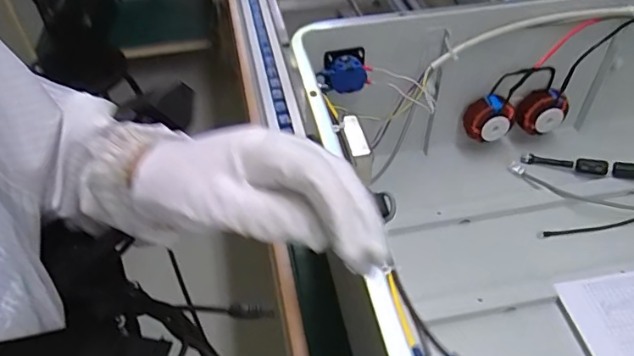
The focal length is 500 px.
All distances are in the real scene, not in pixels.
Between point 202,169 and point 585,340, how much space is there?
1.530 feet

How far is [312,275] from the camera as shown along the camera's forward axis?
25.19 inches

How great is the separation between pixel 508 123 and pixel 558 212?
137 millimetres

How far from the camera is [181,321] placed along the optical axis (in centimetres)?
39.3

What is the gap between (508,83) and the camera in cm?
68.1

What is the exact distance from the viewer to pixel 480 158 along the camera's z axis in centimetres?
73.9

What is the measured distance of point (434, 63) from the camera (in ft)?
2.006

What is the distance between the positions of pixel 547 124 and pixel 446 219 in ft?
0.693

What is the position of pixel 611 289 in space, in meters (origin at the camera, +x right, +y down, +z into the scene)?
(0.331, 0.125, 0.563)

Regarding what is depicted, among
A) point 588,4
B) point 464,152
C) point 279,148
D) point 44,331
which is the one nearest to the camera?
point 279,148

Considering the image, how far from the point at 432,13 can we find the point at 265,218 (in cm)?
46.2

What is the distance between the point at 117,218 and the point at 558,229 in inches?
21.14

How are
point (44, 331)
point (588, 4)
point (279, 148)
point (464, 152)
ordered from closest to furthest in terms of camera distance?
point (279, 148) < point (44, 331) < point (588, 4) < point (464, 152)

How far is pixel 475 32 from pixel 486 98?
9.8cm

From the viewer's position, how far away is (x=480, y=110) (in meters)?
0.686

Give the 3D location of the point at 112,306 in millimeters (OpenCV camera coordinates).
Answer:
(-147, 92, 360)

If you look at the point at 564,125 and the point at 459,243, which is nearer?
the point at 459,243

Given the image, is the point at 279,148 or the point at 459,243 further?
the point at 459,243

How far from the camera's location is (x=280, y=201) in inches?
9.52

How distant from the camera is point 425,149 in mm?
735

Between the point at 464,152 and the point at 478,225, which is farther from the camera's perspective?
the point at 464,152

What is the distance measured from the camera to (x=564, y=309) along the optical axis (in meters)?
0.552

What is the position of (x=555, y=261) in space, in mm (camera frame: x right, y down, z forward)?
(285, 100, 599)
